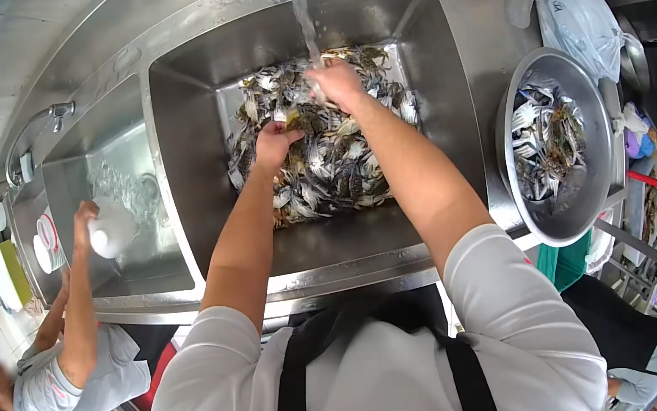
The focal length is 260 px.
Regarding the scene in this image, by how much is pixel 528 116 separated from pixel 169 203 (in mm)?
733

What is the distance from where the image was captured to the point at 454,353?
187 mm

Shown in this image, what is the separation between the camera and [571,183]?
0.392 meters

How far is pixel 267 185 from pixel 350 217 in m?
0.351

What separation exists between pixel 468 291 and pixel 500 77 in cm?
43.0

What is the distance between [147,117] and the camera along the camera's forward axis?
419 mm

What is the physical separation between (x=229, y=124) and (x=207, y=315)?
65.7cm

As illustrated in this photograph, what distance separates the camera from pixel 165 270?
26.15 inches

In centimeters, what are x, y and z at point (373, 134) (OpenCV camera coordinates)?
(6.5, -10.3, 36.4)

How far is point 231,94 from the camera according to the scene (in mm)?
743

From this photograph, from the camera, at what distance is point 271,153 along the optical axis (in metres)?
0.499

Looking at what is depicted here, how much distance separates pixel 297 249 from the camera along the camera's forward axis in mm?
787

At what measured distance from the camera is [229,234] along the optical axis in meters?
0.384

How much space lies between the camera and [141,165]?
73.0 cm

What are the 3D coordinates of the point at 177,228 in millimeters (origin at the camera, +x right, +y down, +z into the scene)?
(-316, 46, 478)

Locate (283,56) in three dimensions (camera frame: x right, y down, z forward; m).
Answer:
(-0.137, -0.447, 0.683)

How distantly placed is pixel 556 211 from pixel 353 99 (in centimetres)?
48.4
